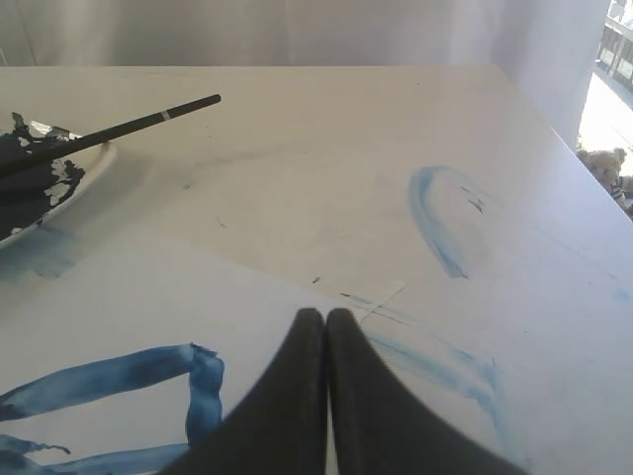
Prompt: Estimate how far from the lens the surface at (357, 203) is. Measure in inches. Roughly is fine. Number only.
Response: 17

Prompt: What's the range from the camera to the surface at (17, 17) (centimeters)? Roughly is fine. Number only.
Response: 74

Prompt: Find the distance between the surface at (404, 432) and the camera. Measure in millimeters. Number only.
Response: 70

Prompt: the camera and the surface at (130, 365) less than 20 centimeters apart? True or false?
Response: false

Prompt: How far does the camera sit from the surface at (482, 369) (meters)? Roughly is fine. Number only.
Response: 0.29

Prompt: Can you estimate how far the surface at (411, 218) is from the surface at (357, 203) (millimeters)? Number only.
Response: 50

